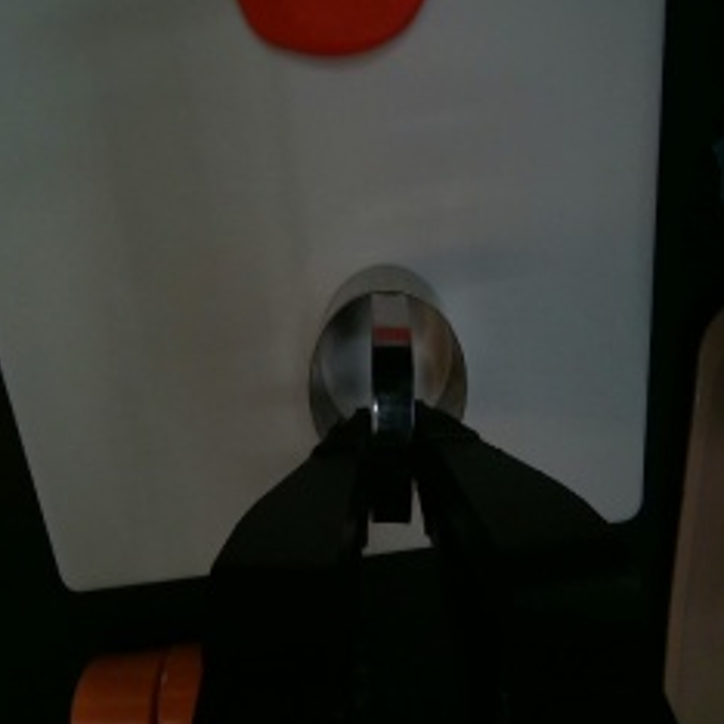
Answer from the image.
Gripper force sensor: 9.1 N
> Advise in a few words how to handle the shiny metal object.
Grip gently and keep it steady.
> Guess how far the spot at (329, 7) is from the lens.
approx. 18.1 centimetres
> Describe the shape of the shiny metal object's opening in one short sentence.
The opening looks round.
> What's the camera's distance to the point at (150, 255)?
approx. 20.6 centimetres
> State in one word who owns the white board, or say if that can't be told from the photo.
Unknown
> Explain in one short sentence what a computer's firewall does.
A firewall filters network traffic to block unwanted connections.
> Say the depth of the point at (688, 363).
approx. 21.3 centimetres
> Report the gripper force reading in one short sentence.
The gripper force reading is 9.1 N.
